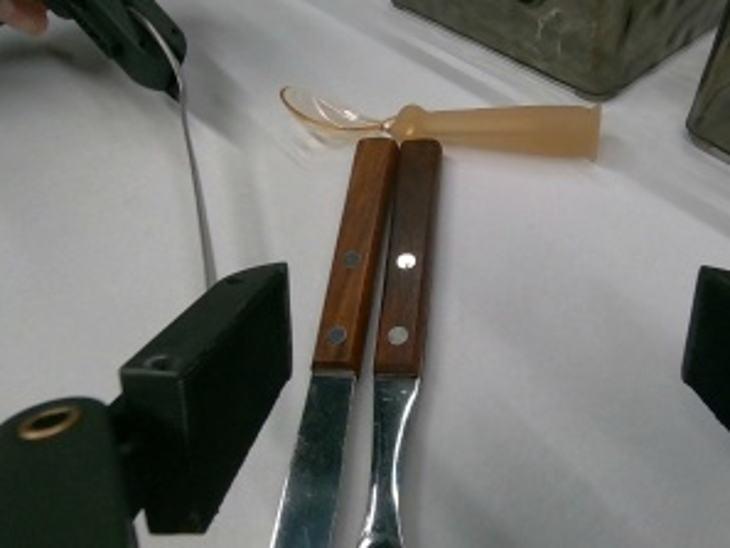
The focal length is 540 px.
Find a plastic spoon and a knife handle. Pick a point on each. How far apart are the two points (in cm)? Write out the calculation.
Plastic spoon: at (524, 129), depth ≈ 19.9 cm
Knife handle: at (365, 217), depth ≈ 18.0 cm
Offset across the image ≈ 6.7 cm
Depth offset = 19.9 - 18.0 = 1.9 cm
Distance = √(offset across the image² + depth offset²) = √(6.7² + 1.9²) = 7.0 cm
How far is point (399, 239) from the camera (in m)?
0.172
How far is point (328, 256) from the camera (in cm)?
18.3
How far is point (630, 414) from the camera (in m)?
0.139
